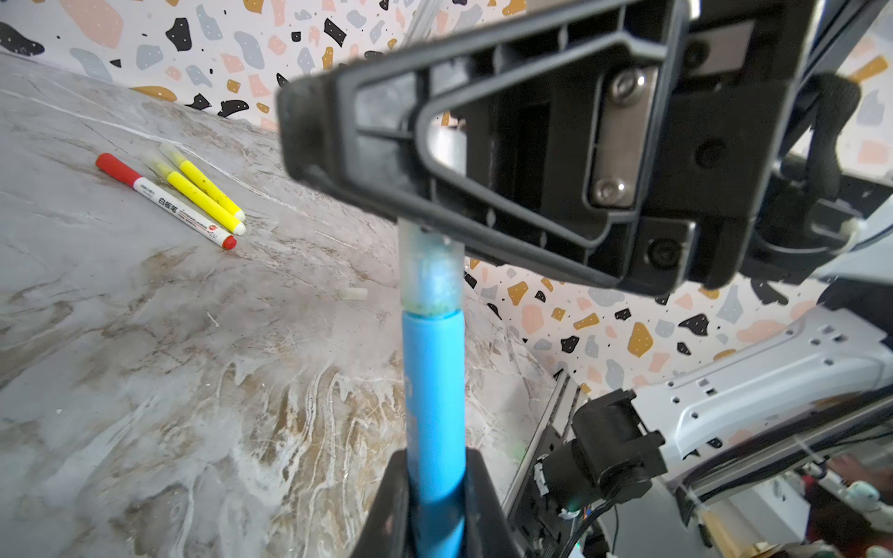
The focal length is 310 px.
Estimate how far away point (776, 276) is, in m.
0.159
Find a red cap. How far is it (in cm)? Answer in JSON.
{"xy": [109, 165], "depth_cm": 32.2}
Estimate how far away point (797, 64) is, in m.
0.071
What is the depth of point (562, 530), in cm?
36.6
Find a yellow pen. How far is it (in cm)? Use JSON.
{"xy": [169, 149], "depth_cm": 39.2}
